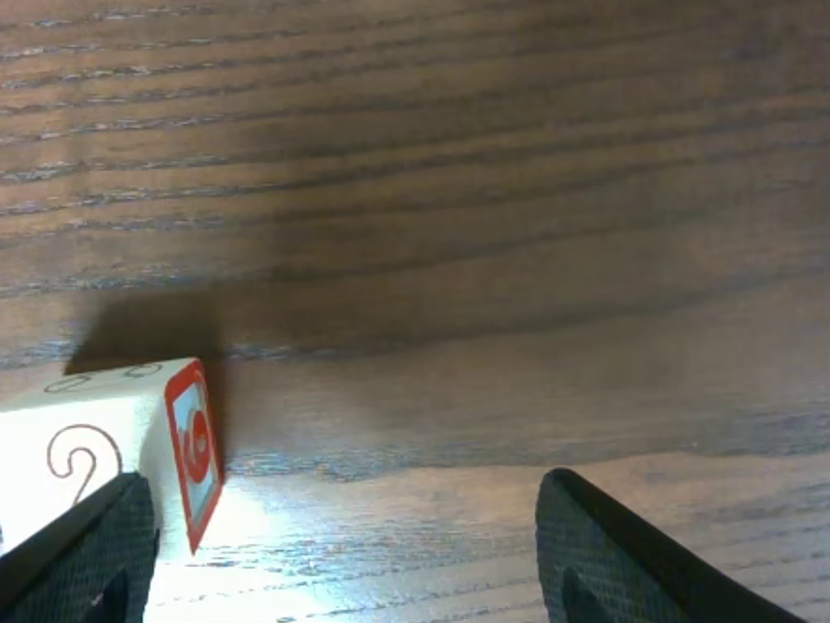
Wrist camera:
To be level with the block seen at (x=104, y=423), the gripper must still advance 0.9 centimetres.
With respect to the fingers, the block seen at (x=104, y=423) is located on the left.
For the jaws to point directly at the block seen at (x=104, y=423), the camera frame direction is up.
